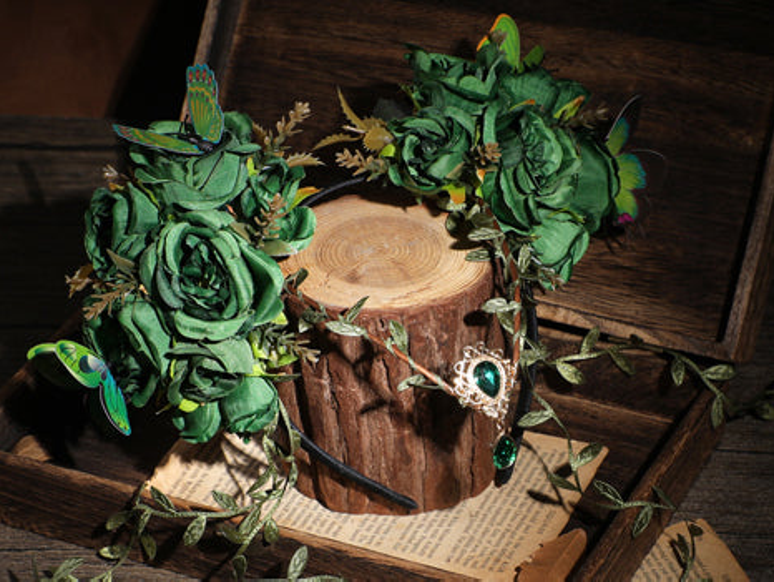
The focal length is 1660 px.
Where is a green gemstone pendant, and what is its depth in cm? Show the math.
Position in the image: (484, 381)
Opposite edges: (470, 346), (500, 426)
Apparent span = √((500 − 470)² + (426 − 346)²) = 85 px
Real span ≈ 4.0 cm
Distance from the camera = focal length × real span / apparent span = 1660 × 4.0 / 85 = 78.1 cm
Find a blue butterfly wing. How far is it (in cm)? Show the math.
Position in the image: (110, 396)
Opposite edges: (93, 356), (127, 434)
Apparent span = √((127 − 93)² + (434 − 356)²) = 85 px
Real span ≈ 3.9 cm
Distance from the camera = focal length × real span / apparent span = 1660 × 3.9 / 85 = 76.2 cm
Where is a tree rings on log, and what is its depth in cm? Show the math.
Position in the image: (372, 374)
Opposite edges: (382, 198), (402, 511)
Apparent span = √((402 − 382)² + (511 − 198)²) = 314 px
Real span ≈ 15.4 cm
Distance from the camera = focal length × real span / apparent span = 1660 × 15.4 / 314 = 81.4 cm
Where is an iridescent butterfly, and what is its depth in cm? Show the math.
Position in the image: (627, 163)
Opposite edges: (627, 102), (627, 223)
Apparent span = 223 − 102 = 121 px
Real span ≈ 6.4 cm
Distance from the camera = focal length × real span / apparent span = 1660 × 6.4 / 121 = 87.8 cm
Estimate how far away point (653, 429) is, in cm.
92.1
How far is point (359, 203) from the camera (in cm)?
84.4
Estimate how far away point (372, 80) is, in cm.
99.2
